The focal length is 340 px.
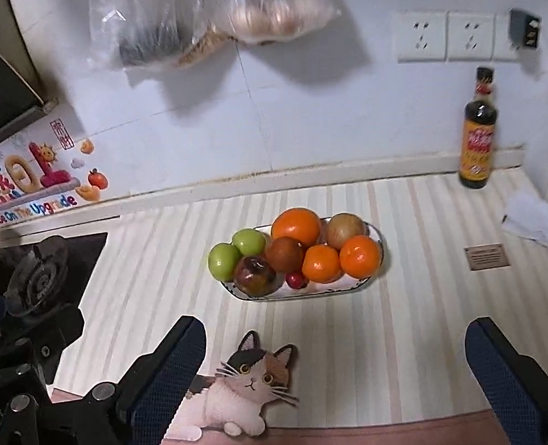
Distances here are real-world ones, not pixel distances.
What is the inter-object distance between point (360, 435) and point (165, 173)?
64.6 cm

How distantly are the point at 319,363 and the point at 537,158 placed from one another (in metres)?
0.625

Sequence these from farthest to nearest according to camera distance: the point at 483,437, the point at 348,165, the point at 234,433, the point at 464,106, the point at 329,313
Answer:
the point at 348,165 → the point at 464,106 → the point at 329,313 → the point at 234,433 → the point at 483,437

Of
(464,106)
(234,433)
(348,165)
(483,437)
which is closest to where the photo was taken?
(483,437)

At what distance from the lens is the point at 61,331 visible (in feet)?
0.458

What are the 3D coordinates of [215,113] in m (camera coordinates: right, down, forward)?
(-0.117, -0.208, 0.625)

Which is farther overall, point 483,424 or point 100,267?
point 100,267

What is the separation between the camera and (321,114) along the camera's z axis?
60.6cm

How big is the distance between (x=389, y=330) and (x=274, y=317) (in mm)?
179

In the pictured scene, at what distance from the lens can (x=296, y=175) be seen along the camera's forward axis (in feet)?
2.301

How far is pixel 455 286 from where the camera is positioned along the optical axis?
46.7cm

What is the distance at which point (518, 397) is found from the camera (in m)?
0.062

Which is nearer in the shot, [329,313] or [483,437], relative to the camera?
[483,437]

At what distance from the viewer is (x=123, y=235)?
77.5 cm

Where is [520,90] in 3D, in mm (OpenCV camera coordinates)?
(461, -263, 489)

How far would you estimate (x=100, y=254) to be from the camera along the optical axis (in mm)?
747

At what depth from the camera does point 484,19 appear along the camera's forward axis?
1.344 ft

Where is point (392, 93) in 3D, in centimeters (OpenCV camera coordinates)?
(20.7, -23.5, 55.4)

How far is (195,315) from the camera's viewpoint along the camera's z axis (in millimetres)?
563

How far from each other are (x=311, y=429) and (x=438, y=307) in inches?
10.16

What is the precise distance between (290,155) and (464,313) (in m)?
0.444

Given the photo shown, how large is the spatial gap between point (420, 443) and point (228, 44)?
66.3cm

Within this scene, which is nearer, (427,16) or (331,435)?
(331,435)
